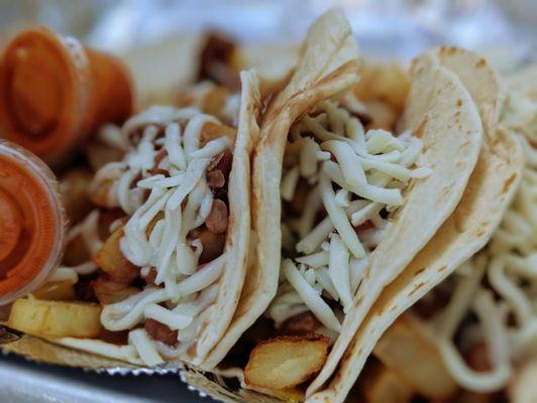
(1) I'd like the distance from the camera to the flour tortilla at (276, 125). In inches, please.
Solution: Around 11.7 in.
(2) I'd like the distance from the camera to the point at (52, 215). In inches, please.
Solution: Around 12.1 in.
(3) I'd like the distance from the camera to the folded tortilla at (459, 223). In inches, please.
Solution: Around 12.3 in.
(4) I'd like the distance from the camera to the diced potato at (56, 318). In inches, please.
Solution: Around 12.1 in.
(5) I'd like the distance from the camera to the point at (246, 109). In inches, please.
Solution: Around 11.8 in.
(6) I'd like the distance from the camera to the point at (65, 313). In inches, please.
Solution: Around 12.2 in.
